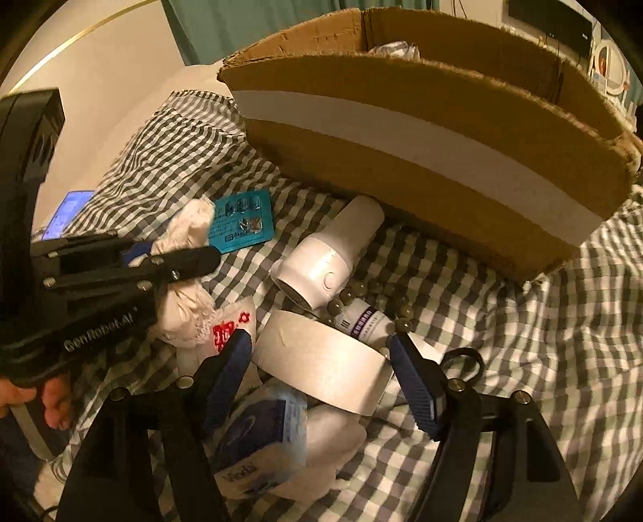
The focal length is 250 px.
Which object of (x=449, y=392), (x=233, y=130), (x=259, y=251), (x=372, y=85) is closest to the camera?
(x=449, y=392)

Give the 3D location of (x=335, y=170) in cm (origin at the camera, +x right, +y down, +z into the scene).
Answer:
(1.1, -7.6, 17.8)

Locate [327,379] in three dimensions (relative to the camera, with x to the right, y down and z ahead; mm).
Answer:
(3, 49, 104)

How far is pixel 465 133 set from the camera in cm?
8.8

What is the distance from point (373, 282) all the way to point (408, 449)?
0.423 ft

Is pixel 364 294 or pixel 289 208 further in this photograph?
pixel 289 208

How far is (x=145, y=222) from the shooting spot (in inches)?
8.32

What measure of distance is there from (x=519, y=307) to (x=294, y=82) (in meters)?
0.225

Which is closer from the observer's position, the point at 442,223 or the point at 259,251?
the point at 442,223

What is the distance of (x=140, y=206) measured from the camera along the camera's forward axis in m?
0.225

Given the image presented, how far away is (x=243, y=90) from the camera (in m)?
0.139

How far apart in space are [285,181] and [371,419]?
235mm

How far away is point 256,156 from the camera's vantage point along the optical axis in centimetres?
28.8

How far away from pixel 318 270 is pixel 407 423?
11.7 cm

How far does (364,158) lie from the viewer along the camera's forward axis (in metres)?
0.148

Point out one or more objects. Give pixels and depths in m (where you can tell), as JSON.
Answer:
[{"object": "small bottle", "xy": [361, 321], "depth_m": 0.170}, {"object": "cloth", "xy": [185, 309]}, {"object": "lit phone", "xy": [68, 209]}, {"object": "white tape roll", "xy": [317, 353], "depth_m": 0.108}, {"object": "blue tissue pack", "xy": [261, 433]}]

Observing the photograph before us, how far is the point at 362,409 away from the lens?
4.24 inches

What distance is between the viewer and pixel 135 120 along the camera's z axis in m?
0.320
